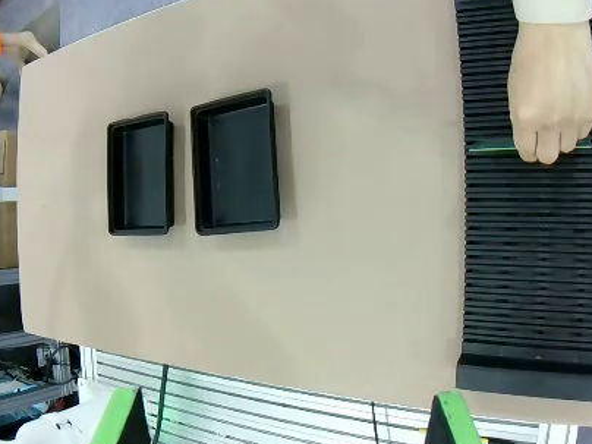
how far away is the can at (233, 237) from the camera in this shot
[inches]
Not in frame.
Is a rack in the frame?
Yes.
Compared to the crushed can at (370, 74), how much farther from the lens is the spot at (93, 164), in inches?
Not visible.
